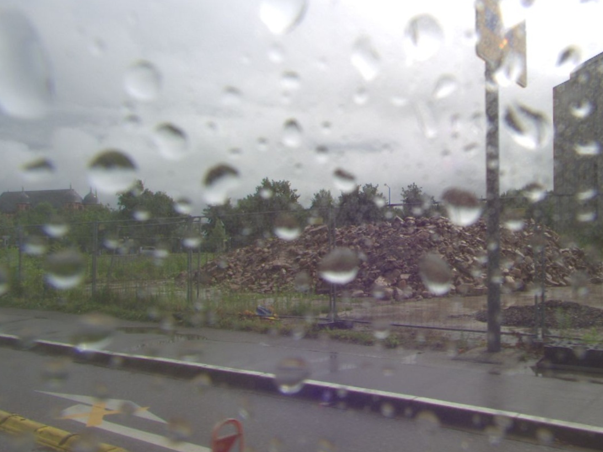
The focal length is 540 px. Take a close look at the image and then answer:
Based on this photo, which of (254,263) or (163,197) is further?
(163,197)

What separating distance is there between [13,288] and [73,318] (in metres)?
4.82

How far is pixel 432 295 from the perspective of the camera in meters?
14.1

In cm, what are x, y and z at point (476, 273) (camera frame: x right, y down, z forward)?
(502, 132, 1499)

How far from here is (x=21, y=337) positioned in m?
10.3

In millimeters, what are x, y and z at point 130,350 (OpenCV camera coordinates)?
(-2550, 1819, 8634)

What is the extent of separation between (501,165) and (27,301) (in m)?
12.9

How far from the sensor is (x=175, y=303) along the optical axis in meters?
11.9

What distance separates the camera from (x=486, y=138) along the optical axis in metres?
6.57

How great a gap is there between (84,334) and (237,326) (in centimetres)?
270

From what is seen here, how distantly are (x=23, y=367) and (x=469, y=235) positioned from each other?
14.3m

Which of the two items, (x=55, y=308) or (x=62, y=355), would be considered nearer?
(x=62, y=355)

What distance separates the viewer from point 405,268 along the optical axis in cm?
1549

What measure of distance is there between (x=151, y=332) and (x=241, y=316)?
7.58 feet

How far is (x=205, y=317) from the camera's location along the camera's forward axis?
1075 cm

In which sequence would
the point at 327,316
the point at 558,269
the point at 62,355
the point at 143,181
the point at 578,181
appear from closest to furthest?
1. the point at 62,355
2. the point at 327,316
3. the point at 558,269
4. the point at 578,181
5. the point at 143,181

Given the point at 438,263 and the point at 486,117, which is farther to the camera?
the point at 438,263

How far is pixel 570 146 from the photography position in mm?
73040

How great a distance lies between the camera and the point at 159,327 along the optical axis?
10869 millimetres

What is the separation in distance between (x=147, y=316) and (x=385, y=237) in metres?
7.92

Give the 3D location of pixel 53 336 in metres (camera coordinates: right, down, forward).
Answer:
(-4.25, 1.87, 10.12)

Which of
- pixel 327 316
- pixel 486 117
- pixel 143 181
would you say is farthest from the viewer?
pixel 143 181

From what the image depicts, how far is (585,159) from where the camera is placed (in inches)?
2733
